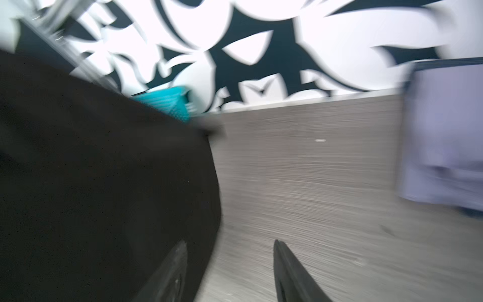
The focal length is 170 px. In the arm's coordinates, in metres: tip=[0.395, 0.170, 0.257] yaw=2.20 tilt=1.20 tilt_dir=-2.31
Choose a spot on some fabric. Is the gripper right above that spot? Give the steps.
Fabric: at (428, 172)
Going straight down, the gripper lands at: (299, 279)
Gap right in the image ≈ 0.204 m
Gap up in the image ≈ 0.104 m
Image right, in the arm's axes = (cos(yaw), sin(yaw)) = (cos(2.20), sin(2.20)) = (-0.589, 0.808)
Image up, in the arm's axes = (-sin(yaw), cos(yaw)) = (-0.808, -0.589)
Move = gap right · image right + gap up · image up = 0.204 · (-0.589, 0.808) + 0.104 · (-0.808, -0.589) = (-0.204, 0.104) m
Goal = tip + move = (0.395, 0.170) + (-0.204, 0.104) = (0.191, 0.274) m
Distance to move = √((-0.204)² + 0.104²) = 0.229 m
Lined up (within 0.02 m)? 0.229 ≥ 0.02, so no
